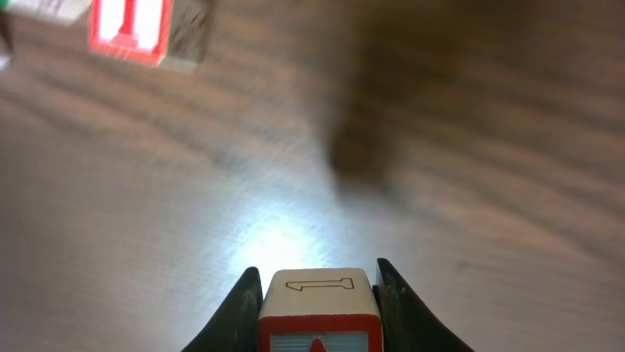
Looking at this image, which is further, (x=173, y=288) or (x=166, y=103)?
(x=173, y=288)

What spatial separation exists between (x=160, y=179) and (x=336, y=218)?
8.9cm

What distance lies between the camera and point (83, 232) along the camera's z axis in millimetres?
172

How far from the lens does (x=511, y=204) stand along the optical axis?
0.476 feet

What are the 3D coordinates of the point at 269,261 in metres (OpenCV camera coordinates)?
(-0.022, 0.043, 0.164)

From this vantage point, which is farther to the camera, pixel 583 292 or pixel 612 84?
pixel 583 292

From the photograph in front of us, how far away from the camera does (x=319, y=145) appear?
5.84 inches

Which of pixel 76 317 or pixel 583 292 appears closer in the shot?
pixel 583 292

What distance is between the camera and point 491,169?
143 mm

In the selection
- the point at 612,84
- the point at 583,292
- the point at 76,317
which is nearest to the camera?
the point at 612,84

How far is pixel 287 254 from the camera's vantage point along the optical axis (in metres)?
0.162

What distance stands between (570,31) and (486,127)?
4.7cm

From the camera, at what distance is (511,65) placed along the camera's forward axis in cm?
13.2

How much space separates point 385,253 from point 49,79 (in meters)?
0.184

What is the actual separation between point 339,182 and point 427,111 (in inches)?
1.96

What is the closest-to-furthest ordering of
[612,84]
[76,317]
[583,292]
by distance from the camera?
[612,84] → [583,292] → [76,317]

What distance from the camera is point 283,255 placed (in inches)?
6.40

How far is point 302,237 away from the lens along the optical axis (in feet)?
0.523

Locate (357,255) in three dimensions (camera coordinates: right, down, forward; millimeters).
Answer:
(22, 39, 158)

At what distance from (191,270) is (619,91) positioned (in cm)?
20.9

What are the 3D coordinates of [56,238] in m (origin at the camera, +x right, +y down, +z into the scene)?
(-0.141, 0.035, 0.175)

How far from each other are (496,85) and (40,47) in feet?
0.687

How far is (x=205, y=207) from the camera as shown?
0.529 ft
